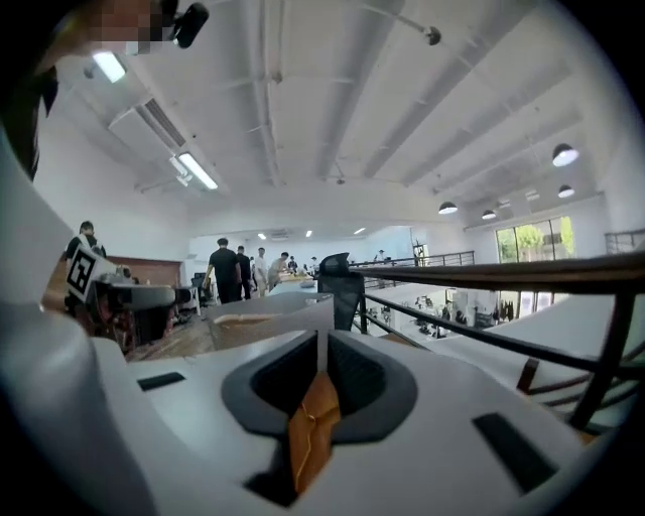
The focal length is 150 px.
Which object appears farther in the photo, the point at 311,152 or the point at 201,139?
the point at 311,152

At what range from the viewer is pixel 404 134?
248.6 cm

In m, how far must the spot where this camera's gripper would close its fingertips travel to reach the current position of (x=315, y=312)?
0.29

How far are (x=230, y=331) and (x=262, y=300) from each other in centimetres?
33.3

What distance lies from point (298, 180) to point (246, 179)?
1441 millimetres

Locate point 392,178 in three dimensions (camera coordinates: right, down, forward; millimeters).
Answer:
(2305, -2485, 4391)

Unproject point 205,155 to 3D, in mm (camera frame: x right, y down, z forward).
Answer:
(-2347, -2000, 2279)

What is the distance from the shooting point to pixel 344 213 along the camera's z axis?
4.32m

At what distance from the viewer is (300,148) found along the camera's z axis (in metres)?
2.84

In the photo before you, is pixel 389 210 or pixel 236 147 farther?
pixel 389 210

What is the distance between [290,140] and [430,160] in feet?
12.31

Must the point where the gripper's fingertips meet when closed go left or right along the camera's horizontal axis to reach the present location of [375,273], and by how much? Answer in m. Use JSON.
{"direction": "right", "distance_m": 0.363}

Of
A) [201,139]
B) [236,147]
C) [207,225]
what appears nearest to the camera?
[201,139]

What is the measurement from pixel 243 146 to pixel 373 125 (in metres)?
2.59

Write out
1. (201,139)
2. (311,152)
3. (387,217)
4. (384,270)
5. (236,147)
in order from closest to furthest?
(384,270)
(201,139)
(236,147)
(311,152)
(387,217)

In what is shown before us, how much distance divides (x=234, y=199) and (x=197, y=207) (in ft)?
3.95

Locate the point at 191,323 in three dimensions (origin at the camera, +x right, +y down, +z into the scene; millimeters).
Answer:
(-2893, 1519, 2605)

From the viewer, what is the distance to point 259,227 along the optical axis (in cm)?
391.3

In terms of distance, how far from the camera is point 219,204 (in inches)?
146.23

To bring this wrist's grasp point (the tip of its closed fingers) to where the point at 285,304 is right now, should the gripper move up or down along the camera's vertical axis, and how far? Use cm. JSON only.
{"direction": "down", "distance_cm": 14.7}

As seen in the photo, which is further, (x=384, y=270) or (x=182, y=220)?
(x=182, y=220)

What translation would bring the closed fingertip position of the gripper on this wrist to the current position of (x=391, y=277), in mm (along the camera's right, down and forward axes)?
(405, 76, 710)

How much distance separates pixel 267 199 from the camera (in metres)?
3.96

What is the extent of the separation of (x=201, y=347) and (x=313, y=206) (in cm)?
403.8

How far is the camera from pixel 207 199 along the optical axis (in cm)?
364.4

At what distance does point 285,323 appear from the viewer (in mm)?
307

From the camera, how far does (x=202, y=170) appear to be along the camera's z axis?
204.7 cm
